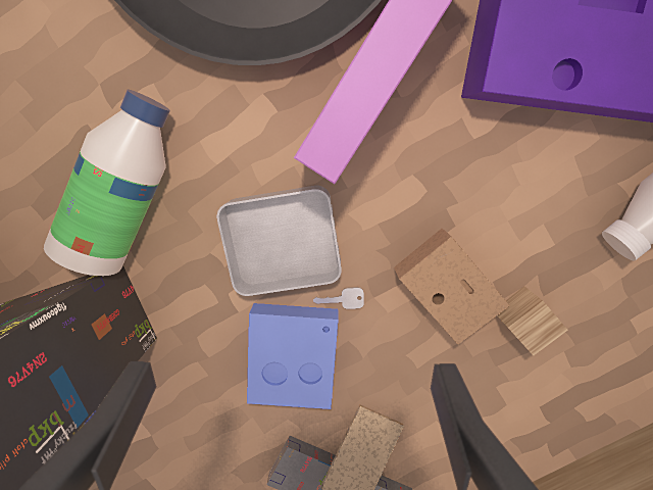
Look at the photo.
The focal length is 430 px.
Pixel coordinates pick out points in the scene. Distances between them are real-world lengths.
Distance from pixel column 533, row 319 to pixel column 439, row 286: 7.8 cm
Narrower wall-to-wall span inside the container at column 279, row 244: 7.2 cm
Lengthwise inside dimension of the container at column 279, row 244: 8.4 cm
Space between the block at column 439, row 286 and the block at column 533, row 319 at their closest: 1.1 cm
